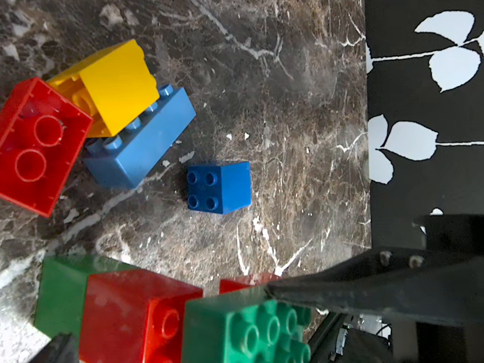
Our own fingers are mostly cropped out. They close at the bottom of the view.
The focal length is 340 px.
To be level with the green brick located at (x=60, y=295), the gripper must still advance 4.7 centimeters.
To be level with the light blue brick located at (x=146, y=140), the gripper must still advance 10.1 centimeters.
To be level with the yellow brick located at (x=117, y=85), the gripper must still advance 9.9 centimeters.
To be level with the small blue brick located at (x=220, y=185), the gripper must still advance 13.6 centimeters.
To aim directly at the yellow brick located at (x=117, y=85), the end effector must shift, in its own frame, up.
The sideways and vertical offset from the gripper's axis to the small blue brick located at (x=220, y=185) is 1.0 centimeters to the right and 3.3 centimeters down.
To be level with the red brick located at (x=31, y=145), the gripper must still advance 6.8 centimeters.
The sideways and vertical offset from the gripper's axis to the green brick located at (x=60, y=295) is 6.6 centimeters to the left and 3.3 centimeters down.
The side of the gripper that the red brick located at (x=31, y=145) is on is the left.
